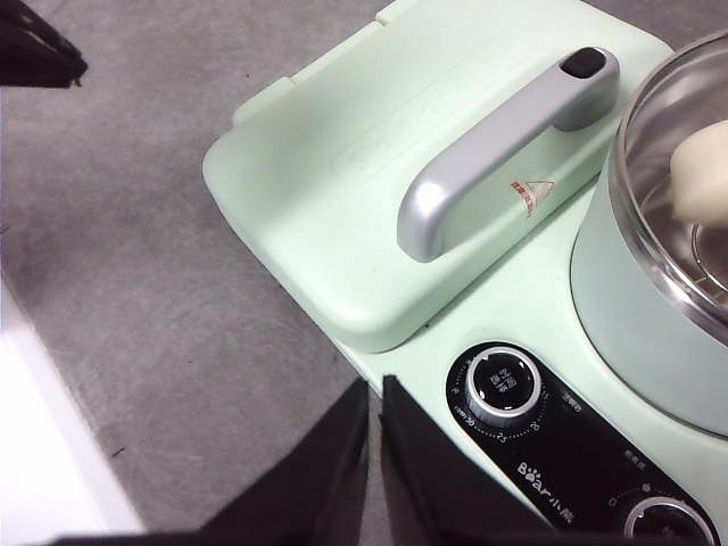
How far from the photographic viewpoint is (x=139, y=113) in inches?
18.03

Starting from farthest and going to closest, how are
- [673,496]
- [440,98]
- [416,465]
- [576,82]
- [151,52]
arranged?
[151,52] → [440,98] → [576,82] → [673,496] → [416,465]

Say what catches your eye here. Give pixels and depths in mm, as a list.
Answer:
- dial [501, 386]: 229 mm

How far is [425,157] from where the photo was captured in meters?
0.278

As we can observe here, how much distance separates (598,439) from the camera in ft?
0.762

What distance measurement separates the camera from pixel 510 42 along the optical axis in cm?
31.2

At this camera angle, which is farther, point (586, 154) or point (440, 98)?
point (440, 98)

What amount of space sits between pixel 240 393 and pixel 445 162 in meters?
0.196

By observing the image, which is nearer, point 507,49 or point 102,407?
point 507,49

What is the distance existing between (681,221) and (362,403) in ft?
0.665

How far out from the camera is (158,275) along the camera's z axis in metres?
0.373

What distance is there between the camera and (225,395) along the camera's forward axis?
324 millimetres

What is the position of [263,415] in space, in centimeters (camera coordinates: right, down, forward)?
(-6.7, 8.9, 31.5)

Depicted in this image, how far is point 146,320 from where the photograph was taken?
14.07 inches

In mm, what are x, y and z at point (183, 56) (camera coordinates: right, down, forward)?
(-179, -204, 488)

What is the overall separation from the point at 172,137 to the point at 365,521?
0.340 m

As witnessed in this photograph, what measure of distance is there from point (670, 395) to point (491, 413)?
76 mm

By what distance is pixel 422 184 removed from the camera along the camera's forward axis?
0.227m
